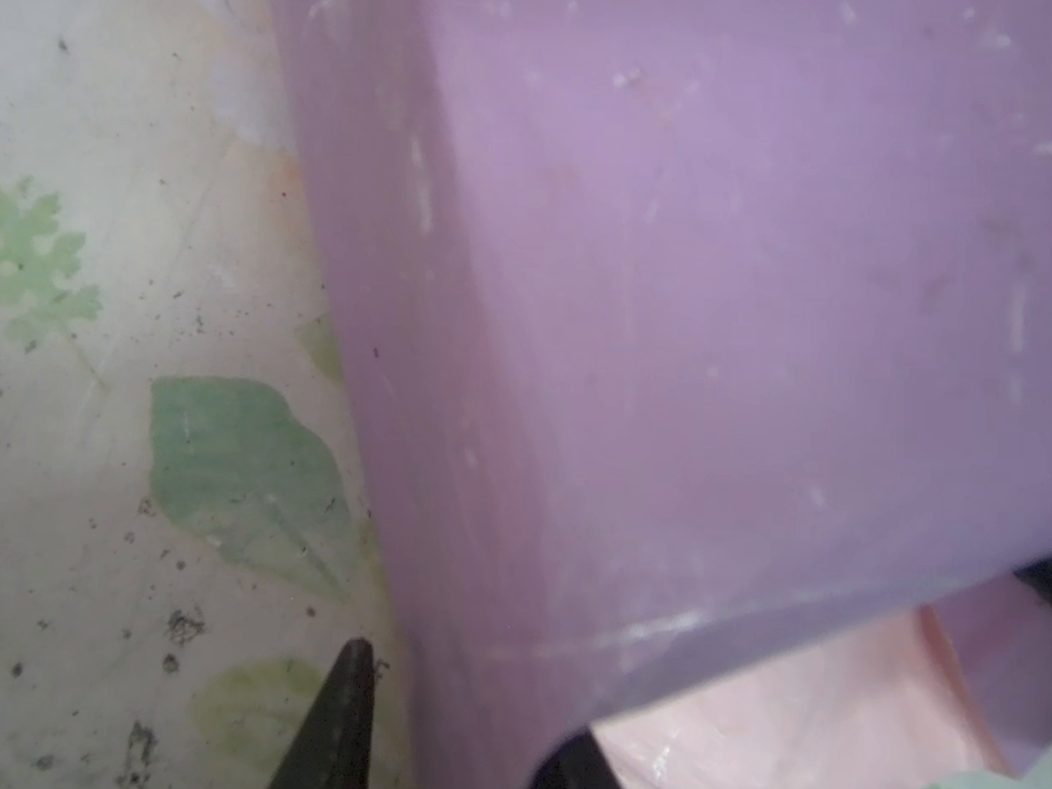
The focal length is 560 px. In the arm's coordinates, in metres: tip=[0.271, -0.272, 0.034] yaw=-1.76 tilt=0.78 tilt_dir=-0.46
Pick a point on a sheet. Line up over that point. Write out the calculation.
Sheet: at (791, 719)
Where the gripper would land: (413, 651)
Gap right in the picture ≈ 0.089 m
Gap up in the picture ≈ -0.019 m
Picture right, in the arm's axes = (cos(yaw), sin(yaw)) = (cos(-1.76), sin(-1.76)) = (-0.188, -0.982)
Picture up, in the arm's axes = (-sin(yaw), cos(yaw)) = (0.982, -0.188)
Move = gap right × picture right + gap up × picture up = 0.089 × (-0.188, -0.982) + (-0.019) × (0.982, -0.188) = (-0.035, -0.084) m
Target = tip + move = (0.271, -0.272) + (-0.035, -0.084) = (0.236, -0.356) m
Length of the move = √((-0.035)² + (-0.084)²) = 0.091 m
Already lined up (within 0.02 m)? 0.091 ≥ 0.02, so no
